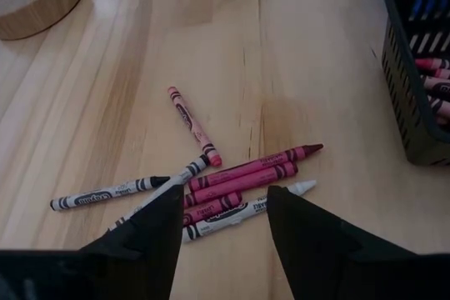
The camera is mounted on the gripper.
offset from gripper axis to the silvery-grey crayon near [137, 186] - left by 5.7 centimetres; down by 3.2 centimetres
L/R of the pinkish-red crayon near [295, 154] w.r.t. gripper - right
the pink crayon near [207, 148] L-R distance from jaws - left by 0.7 centimetres
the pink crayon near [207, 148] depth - 19.2 centimetres
